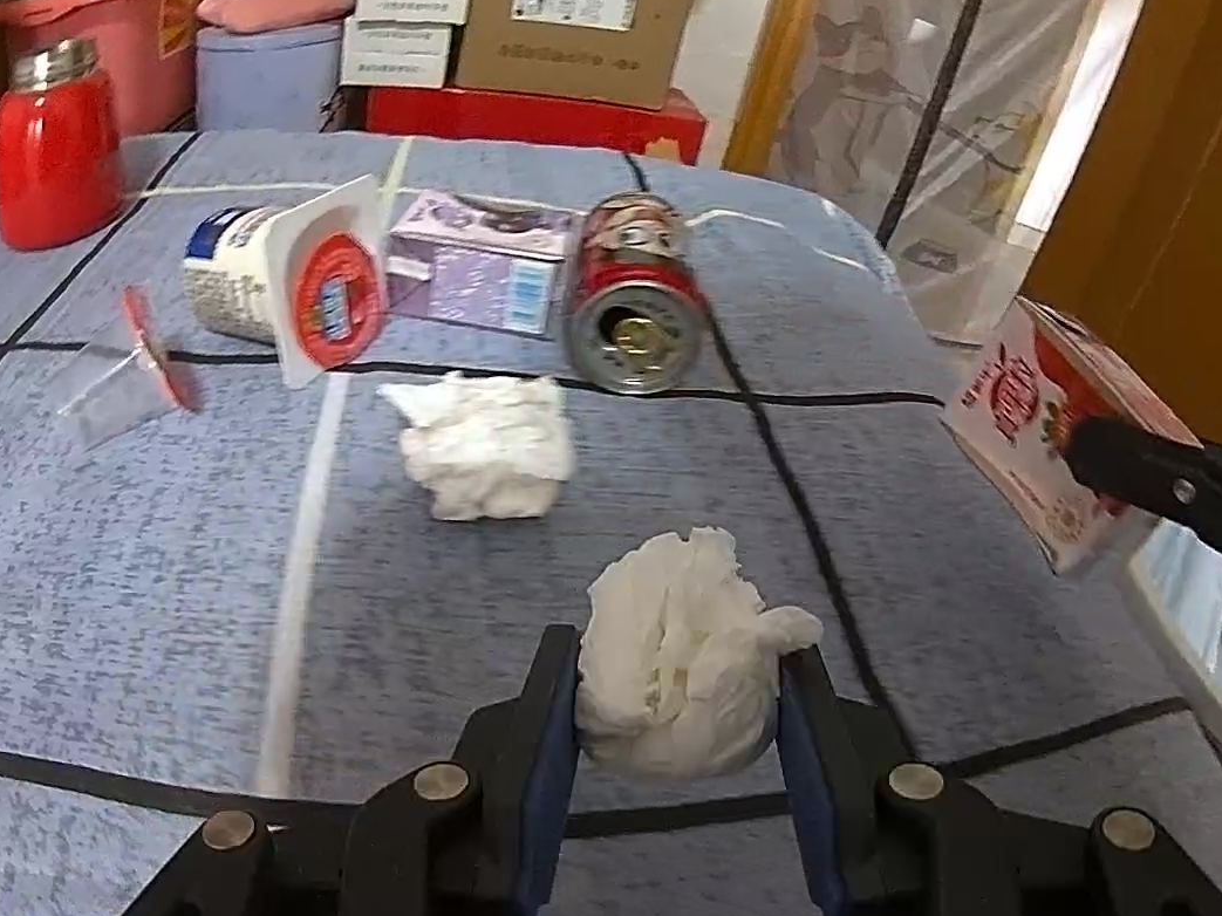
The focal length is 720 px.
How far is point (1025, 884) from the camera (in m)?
0.062
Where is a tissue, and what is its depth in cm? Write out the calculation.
Pixel: (680, 681)
Edges: (584, 639), (777, 667)
Size in the image = √((777 - 584)² + (667 - 639)²) = 195 px
True size ≈ 3.0 cm
Depth = focal length · true size / size in the image = 720 · 3.0 / 195 = 11.1 cm
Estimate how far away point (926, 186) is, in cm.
133.7
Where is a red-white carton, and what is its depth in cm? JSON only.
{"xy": [1044, 374], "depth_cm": 18.6}
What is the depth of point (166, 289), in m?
0.245
